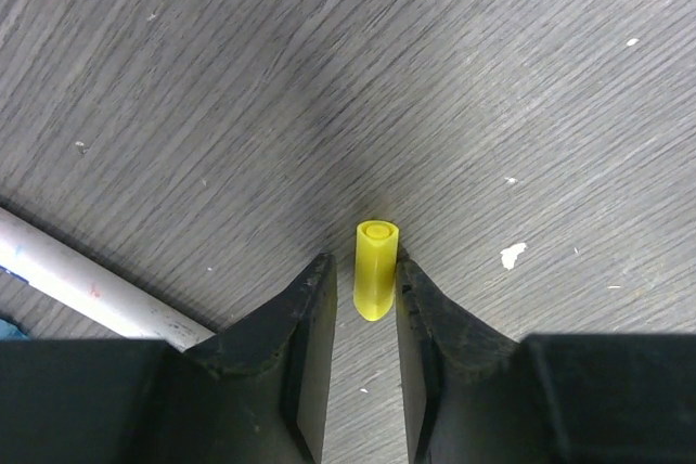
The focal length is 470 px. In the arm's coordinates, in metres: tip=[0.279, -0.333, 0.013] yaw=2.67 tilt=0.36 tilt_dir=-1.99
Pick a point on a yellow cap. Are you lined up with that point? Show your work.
Yellow cap: at (377, 233)
Going straight down, the gripper lands at: (365, 262)
Offset right in the image ≈ 0.003 m
Offset up in the image ≈ 0.015 m
Image right, in the arm's axes = (cos(yaw), sin(yaw)) = (cos(2.67), sin(2.67)) = (-0.891, 0.454)
Image up, in the arm's axes = (-sin(yaw), cos(yaw)) = (-0.454, -0.891)
Move = offset right · image right + offset up · image up = 0.003 · (-0.891, 0.454) + 0.015 · (-0.454, -0.891) = (-0.009, -0.012) m
New position = tip + move = (0.279, -0.333) + (-0.009, -0.012) = (0.270, -0.345) m
Distance to move = √((-0.009)² + (-0.012)²) = 0.015 m
Lined up (within 0.02 m)? 0.015 < 0.02, so yes
